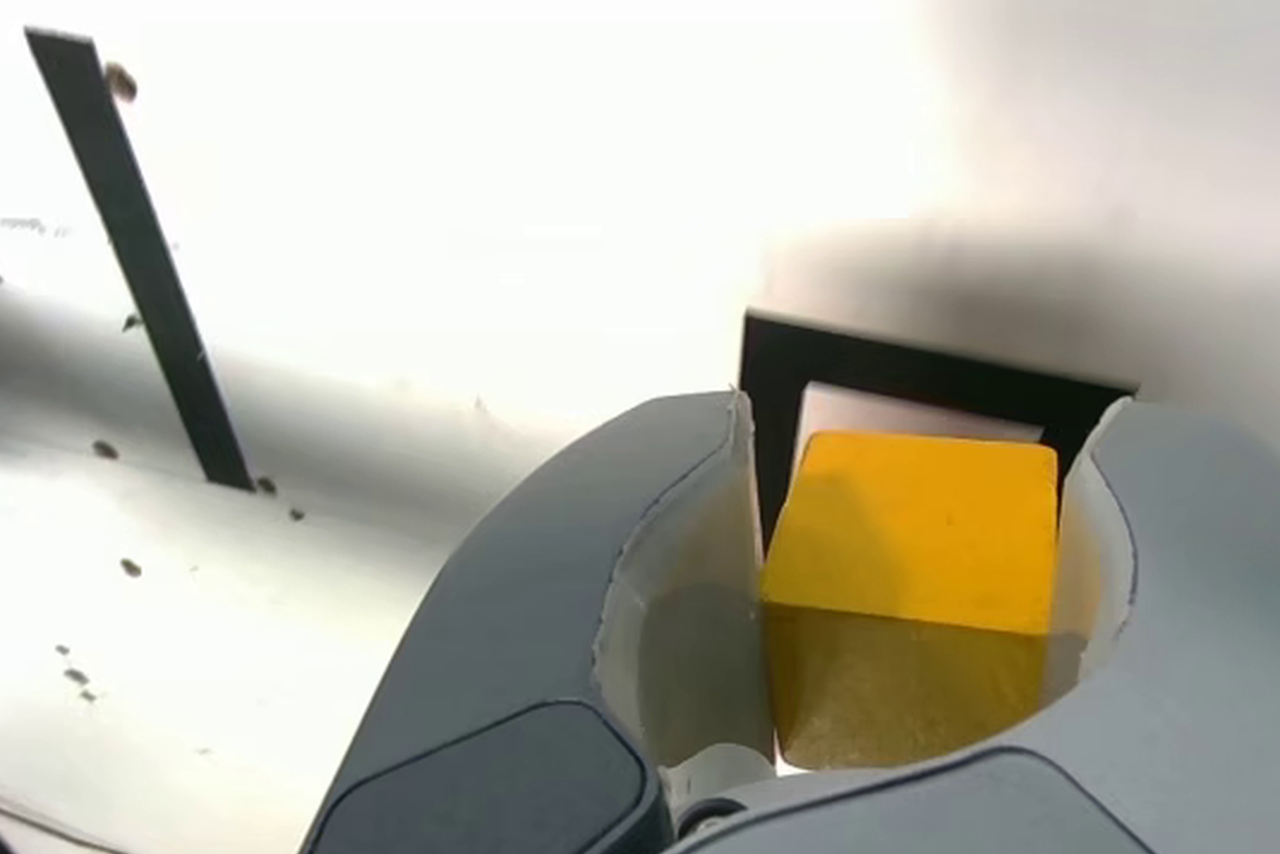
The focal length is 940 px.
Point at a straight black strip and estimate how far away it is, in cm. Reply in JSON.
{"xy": [65, 56], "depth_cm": 23.7}
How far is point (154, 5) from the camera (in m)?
0.22
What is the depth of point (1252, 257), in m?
0.20
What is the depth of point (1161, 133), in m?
0.19
